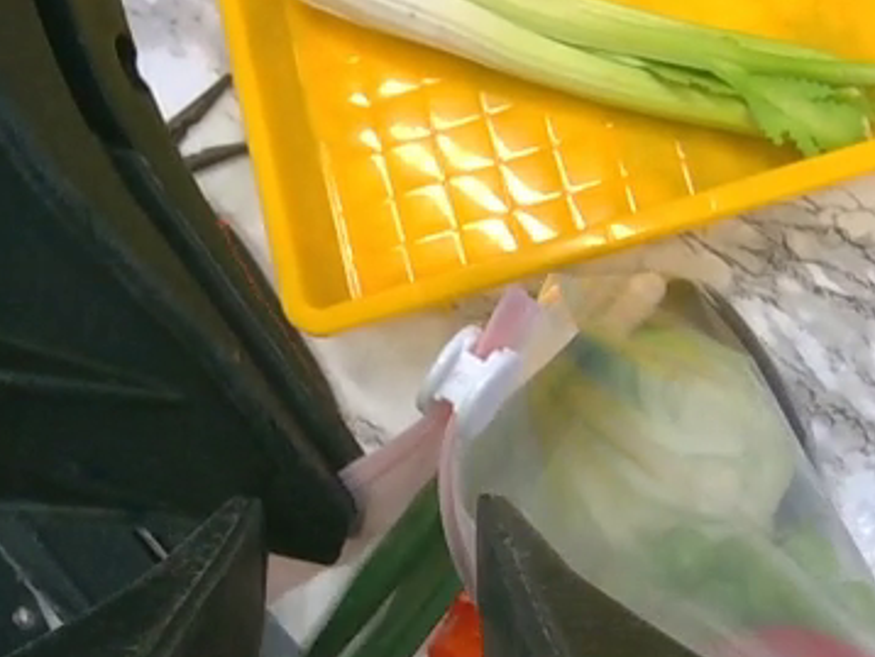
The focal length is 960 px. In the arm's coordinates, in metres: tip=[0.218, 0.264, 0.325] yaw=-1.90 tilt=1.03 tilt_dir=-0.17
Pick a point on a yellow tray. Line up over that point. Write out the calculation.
Yellow tray: pixel (360, 262)
Where the gripper would land: (386, 512)
Error right in the image ≈ -0.100 m
Error up in the image ≈ 0.128 m
Image right, in the arm's axes = (cos(yaw), sin(yaw)) = (cos(-1.90), sin(-1.90)) = (-0.323, -0.946)
Image up, in the arm's axes = (-sin(yaw), cos(yaw)) = (0.946, -0.323)
Move = error right * image right + error up * image up = -0.100 * (-0.323, -0.946) + 0.128 * (0.946, -0.323) = (0.153, 0.053) m
Goal = tip + move = (0.218, 0.264) + (0.153, 0.053) = (0.371, 0.317) m
Distance to move = sqrt(0.153^2 + 0.053^2) = 0.162 m
Lined up to begin with (within 0.02 m)? 0.162 >= 0.02, so no
